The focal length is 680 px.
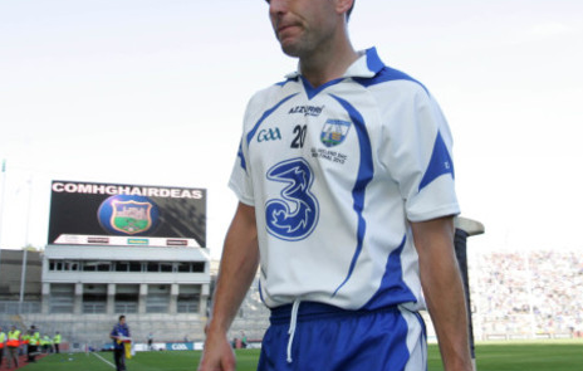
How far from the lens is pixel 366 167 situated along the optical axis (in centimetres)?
171

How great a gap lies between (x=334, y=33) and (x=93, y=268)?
62.4 meters

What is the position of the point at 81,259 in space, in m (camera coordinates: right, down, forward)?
(-17.85, 6.30, 58.97)

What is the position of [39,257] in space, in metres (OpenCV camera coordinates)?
(-24.51, 6.97, 67.91)

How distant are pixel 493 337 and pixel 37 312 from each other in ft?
123

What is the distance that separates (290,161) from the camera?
6.04ft

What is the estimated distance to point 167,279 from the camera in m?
61.3

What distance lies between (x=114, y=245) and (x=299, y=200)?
59.7 metres

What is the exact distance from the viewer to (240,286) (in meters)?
2.09

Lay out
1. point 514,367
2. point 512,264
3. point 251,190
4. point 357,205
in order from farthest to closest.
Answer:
point 512,264, point 514,367, point 251,190, point 357,205

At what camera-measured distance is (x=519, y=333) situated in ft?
174

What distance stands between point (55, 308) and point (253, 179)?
6328 centimetres

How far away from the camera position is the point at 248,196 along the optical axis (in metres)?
2.13

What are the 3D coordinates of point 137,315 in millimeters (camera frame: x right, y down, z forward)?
(-13073, 11025, 58812)

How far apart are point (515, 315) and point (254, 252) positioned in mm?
60104

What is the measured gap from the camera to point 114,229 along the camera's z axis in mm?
58982

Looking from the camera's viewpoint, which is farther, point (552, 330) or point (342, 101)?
point (552, 330)

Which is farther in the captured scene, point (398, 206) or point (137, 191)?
point (137, 191)

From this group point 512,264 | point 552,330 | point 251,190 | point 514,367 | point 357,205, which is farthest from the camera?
point 512,264

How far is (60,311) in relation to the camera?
60820mm

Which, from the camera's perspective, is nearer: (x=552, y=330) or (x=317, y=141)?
(x=317, y=141)

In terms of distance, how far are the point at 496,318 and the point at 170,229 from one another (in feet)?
97.0

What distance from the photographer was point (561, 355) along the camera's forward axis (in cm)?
2459
